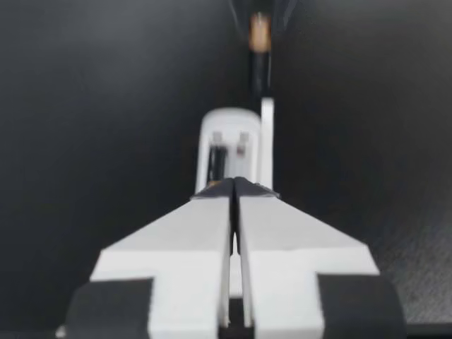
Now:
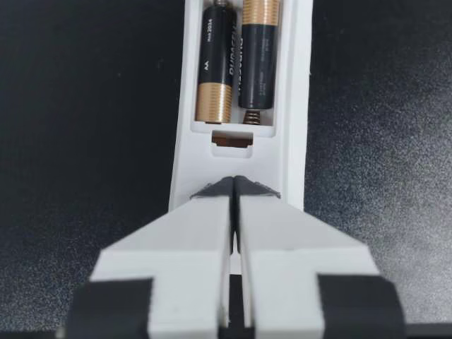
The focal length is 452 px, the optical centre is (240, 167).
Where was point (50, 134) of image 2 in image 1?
[116, 219]
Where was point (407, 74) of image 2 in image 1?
[329, 180]
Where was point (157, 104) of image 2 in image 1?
[181, 200]
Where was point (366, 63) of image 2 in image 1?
[304, 175]
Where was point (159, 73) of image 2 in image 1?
[183, 183]
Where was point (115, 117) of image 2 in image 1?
[156, 208]
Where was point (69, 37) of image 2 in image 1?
[131, 165]
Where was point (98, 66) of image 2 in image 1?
[147, 180]
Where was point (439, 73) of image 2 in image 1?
[348, 179]
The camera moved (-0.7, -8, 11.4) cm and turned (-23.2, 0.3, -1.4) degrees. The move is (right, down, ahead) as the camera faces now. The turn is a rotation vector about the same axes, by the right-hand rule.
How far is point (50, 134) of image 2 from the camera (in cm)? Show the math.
Match in image 1: (116, 219)
Lens distortion: small
Corrected for the turn = (116, 219) rotated by (23.2, -0.3, 1.4) degrees = (110, 29)
Shift in y = 29 - 134 = -105 px
Pixels from centre = 29 - 167 = -138 px
Depth = (focal length · move down - pixels from centre · move ahead) / shift = (452 · (-8) - (-138) · 11.4) / (-105) = (-3616 - (-1573.2)) / (-105) = -2042.8 / (-105) = 19.5 cm
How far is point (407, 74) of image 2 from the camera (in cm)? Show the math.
Match in image 1: (329, 180)
Lens distortion: small
Corrected for the turn = (329, 180) rotated by (23.2, -0.3, 1.4) degrees = (335, -9)
Shift in y = -9 - 74 = -83 px
Pixels from centre = -9 - 167 = -176 px
Depth = (focal length · move down - pixels from centre · move ahead) / shift = (452 · (-8) - (-176) · 11.4) / (-83) = (-3616 - (-2006.4)) / (-83) = -1609.6 / (-83) = 19.4 cm
